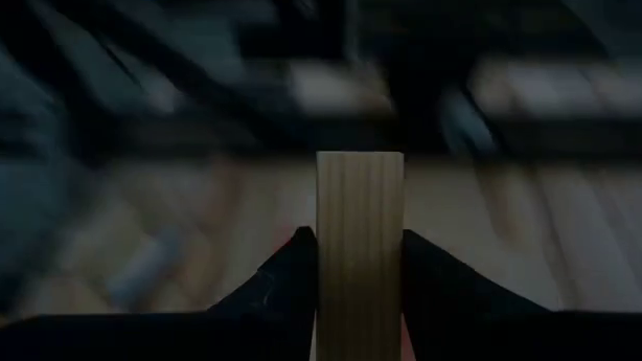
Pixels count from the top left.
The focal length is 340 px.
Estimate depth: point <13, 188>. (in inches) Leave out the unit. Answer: 15.6
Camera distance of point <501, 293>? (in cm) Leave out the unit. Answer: 6.5
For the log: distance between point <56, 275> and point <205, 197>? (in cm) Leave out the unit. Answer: 15.1
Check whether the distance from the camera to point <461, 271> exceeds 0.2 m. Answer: Nope.
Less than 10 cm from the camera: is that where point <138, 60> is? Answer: Nope.
